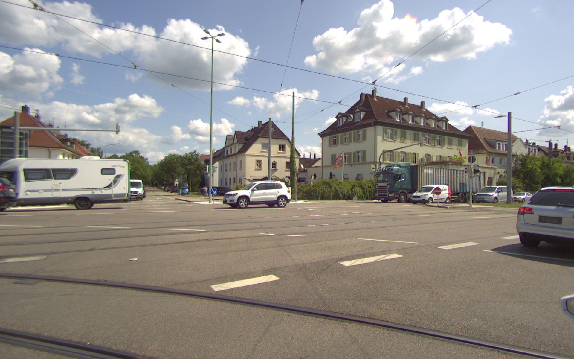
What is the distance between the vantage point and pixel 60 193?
52.9ft

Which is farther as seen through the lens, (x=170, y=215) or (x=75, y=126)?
(x=75, y=126)

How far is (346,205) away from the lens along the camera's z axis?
18272 mm

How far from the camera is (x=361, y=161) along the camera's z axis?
42960 mm

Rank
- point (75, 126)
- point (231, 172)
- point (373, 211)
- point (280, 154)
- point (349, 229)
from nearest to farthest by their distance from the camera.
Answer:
point (349, 229)
point (373, 211)
point (75, 126)
point (280, 154)
point (231, 172)

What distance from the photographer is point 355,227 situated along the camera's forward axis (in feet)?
30.7

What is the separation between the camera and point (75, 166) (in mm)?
16543

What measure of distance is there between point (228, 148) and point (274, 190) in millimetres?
44831

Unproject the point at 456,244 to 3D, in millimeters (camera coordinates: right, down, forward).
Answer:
(3906, 1412, 6889)

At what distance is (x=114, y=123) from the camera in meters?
23.7

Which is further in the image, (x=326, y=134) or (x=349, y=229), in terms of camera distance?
(x=326, y=134)

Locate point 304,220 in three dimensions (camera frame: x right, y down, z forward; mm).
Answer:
(583, 1434, 11344)

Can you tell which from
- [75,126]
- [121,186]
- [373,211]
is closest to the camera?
[373,211]

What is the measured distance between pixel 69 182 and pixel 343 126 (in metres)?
37.2

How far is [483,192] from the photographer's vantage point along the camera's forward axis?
3130 centimetres

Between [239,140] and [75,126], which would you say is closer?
[75,126]

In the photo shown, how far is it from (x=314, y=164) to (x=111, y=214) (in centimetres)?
4321

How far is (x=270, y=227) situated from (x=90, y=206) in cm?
1188

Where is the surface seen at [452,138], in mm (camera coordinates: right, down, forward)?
(27579, -6975, 49717)

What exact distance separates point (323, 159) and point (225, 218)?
40657 mm

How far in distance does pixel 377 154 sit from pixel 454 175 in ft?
35.0

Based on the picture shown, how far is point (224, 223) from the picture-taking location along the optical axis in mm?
10139

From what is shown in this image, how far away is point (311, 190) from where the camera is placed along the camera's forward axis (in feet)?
108
